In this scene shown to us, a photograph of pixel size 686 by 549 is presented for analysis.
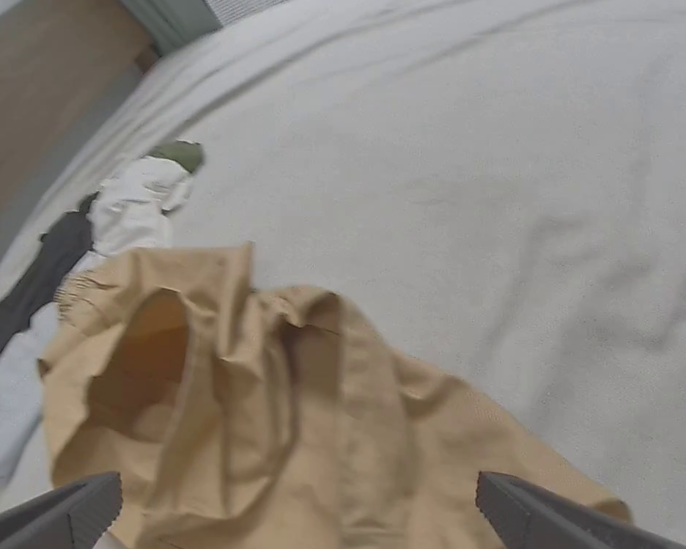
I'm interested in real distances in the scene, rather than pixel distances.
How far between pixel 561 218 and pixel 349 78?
0.38 metres

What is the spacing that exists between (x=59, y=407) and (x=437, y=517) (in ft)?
0.86

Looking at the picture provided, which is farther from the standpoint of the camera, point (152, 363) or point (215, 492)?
point (152, 363)

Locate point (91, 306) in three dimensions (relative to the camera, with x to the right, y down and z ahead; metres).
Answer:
(-0.217, 0.027, 0.285)

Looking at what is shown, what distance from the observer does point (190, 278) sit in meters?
0.34

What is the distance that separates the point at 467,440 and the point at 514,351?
62 millimetres

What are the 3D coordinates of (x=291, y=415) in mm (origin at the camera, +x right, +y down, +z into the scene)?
(-34, 97, 248)

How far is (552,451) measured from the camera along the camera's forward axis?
18.0 centimetres

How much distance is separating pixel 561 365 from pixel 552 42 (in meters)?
0.41

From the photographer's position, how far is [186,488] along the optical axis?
0.20 metres

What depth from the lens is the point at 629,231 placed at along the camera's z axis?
23.6cm

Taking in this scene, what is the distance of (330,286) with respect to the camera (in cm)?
31.4

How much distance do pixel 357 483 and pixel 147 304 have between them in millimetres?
170

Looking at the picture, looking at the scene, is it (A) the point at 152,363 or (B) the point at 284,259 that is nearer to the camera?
(A) the point at 152,363

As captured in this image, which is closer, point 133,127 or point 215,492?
point 215,492

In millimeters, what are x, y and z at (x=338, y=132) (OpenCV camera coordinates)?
(-3, -170, 442)

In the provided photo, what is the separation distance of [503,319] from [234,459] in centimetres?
20.0

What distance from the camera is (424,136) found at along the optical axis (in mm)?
379

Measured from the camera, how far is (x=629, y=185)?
10.08 inches

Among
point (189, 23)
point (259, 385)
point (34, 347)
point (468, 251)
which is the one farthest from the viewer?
point (189, 23)

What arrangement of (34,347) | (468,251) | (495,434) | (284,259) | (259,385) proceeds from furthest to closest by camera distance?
(34,347), (284,259), (468,251), (259,385), (495,434)

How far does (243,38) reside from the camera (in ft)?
3.01

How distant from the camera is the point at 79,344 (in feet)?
0.85
